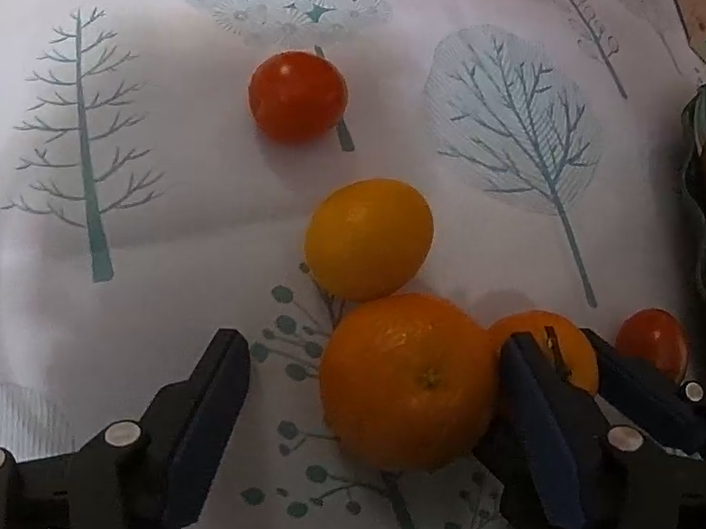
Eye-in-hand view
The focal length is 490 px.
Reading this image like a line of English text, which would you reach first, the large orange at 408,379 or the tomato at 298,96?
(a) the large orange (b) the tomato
(b) the tomato

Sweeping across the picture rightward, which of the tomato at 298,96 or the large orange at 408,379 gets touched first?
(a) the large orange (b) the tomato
(b) the tomato

